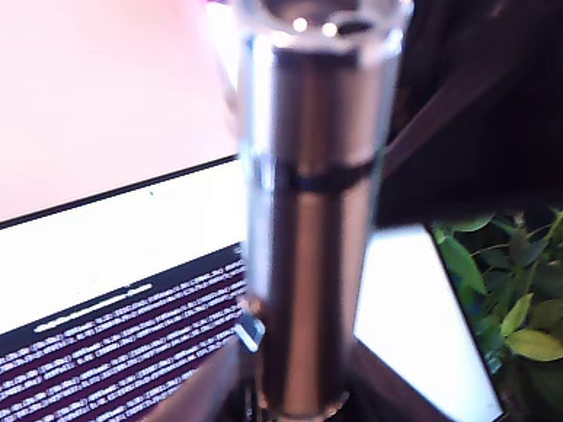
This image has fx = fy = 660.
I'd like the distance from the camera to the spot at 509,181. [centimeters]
It's about 20.9 cm away.

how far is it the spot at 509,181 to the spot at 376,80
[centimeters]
Somewhere around 15.8 cm.

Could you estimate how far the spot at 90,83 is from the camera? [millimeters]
Roughly 502 mm from the viewpoint.

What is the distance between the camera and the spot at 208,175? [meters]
It's 0.520 m away.

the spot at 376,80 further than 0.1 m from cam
nope

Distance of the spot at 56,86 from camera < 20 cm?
nope

